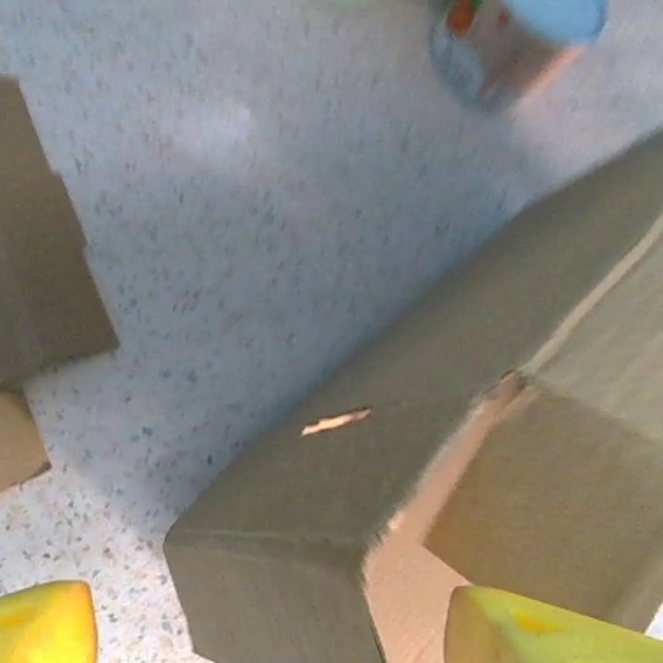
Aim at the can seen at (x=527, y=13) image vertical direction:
Up
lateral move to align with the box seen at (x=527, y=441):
Right by 4.8 cm
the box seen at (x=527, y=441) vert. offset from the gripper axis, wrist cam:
Up by 0.3 cm
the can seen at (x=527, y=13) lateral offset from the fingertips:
Right by 13.2 cm
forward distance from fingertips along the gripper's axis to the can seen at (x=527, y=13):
33.5 cm
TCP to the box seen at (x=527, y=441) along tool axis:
4.1 cm
